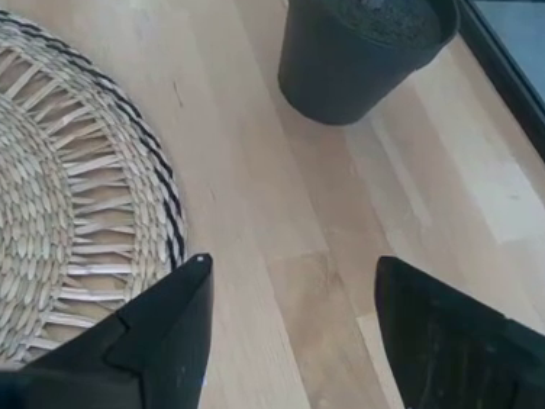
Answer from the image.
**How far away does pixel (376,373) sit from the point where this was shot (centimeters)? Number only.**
29.0

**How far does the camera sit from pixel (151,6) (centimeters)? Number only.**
40.2

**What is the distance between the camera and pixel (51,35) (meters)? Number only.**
0.340

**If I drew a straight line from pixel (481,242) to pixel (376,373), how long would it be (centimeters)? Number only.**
15.0

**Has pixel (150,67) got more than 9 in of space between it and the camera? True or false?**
True.

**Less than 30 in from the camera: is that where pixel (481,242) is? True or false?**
True.

